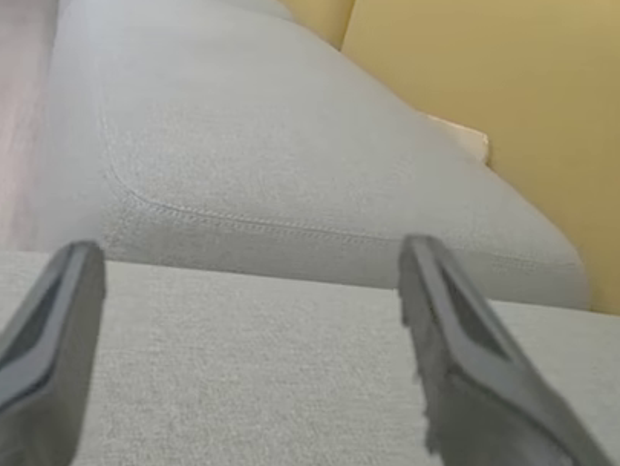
Query: So which is further, the point at (435, 68) or the point at (332, 163)? Use a full sentence.
Result: As for the point at (435, 68) and the point at (332, 163), the farther away is the point at (435, 68).
Query: What depth does the camera see the point at (421, 13) at in centimetres? Use a full sentence.
Result: The point at (421, 13) has a depth from the camera of 141.2 centimetres.
Query: If I drew a straight line from the point at (114, 2) to the point at (515, 426), how long would it be in centimetres? Use a full sentence.
Result: The actual distance between the point at (114, 2) and the point at (515, 426) is close to 138.4 centimetres.
Query: Depth reading at the point at (114, 2) in centimetres? Tell me briefly.
Result: The point at (114, 2) sits 133.2 centimetres from the camera.
Query: I want to know how far the point at (531, 186) is from the camera. Use centimetres. Tell me briefly.
Result: The camera depth at the point at (531, 186) is 103.1 centimetres.
Query: Depth ordering question: the point at (110, 123) in front of the point at (515, 426) relative to the camera?
Result: nope
Query: Can you measure the point at (531, 186) to the point at (421, 13) in centimetres? Use a full sentence.
Result: The distance from the point at (531, 186) to the point at (421, 13) is 52.5 centimetres.
